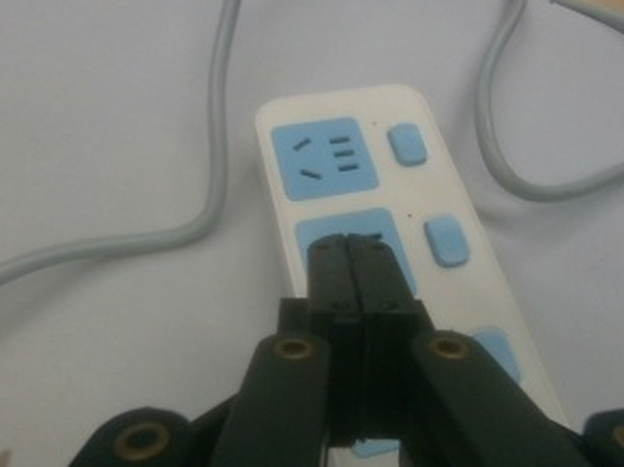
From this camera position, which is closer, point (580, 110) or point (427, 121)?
point (427, 121)

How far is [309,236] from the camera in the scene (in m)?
0.156

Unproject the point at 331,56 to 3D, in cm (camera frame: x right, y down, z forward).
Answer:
(1.0, -8.9, 23.6)

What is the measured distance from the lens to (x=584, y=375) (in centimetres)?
17.2

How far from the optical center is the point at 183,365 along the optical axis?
6.38 inches

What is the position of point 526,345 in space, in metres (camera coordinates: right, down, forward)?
(0.067, 0.035, 0.145)

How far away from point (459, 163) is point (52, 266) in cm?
17.4

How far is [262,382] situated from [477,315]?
10.3cm

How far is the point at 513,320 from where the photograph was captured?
5.84 inches

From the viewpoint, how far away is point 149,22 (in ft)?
0.780

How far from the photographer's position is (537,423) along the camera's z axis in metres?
0.056

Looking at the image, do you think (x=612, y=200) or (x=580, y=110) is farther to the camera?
(x=580, y=110)

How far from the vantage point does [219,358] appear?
164 mm

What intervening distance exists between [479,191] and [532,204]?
24 mm

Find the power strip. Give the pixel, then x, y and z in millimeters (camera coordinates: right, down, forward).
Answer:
(354, 108), at (17, -49, 184)

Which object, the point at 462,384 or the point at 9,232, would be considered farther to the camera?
the point at 9,232

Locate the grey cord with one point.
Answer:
[204,215]

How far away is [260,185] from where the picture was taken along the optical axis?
0.649 feet

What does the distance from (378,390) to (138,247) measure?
0.127 meters
